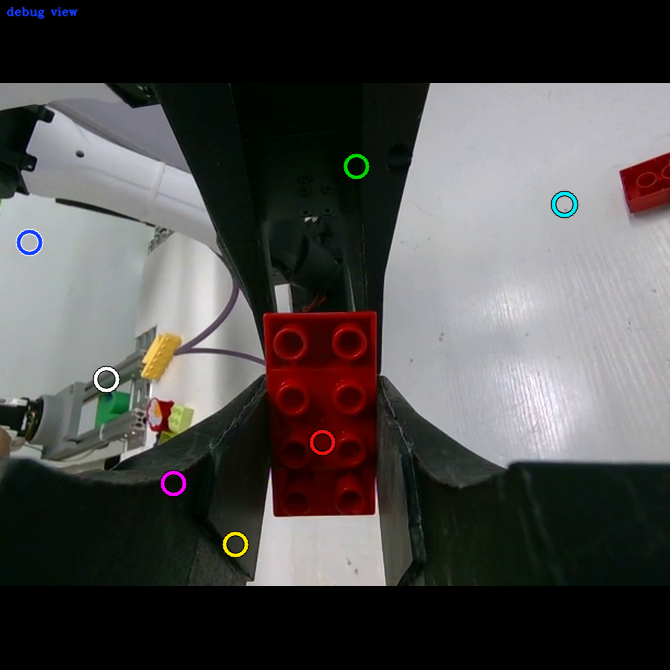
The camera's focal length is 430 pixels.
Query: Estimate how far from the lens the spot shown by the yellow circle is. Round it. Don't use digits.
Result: nine centimetres
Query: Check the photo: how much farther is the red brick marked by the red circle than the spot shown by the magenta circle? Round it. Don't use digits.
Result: seven centimetres
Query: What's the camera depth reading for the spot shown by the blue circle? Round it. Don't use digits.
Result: two hundred twelve centimetres
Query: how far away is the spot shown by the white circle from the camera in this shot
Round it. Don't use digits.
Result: ninety-two centimetres
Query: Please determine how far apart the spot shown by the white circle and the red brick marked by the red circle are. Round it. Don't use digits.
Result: ninety-three centimetres
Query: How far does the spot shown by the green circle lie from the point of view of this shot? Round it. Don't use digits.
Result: fourteen centimetres
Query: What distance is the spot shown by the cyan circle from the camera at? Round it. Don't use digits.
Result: thirty-eight centimetres
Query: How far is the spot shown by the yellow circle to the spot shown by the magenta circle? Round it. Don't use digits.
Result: four centimetres
